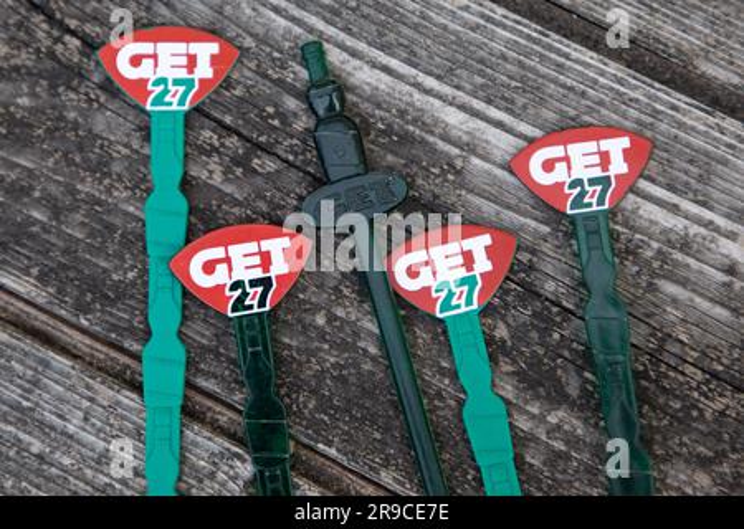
distance camera the red and white badge at 242,266
Roughly is fine. Reply in plain English.
Somewhere near 0.22 meters.
longest dimension the red and white badge at 242,266
Roughly is fine. Reply in plain English.
My estimate is 0.03 meters.
Tell me the distance between the green plastic drink stirrer at 167,103 and the red and white badge at 242,266. Roughly is fine. Reply in plain English.
roughly 0.04 meters
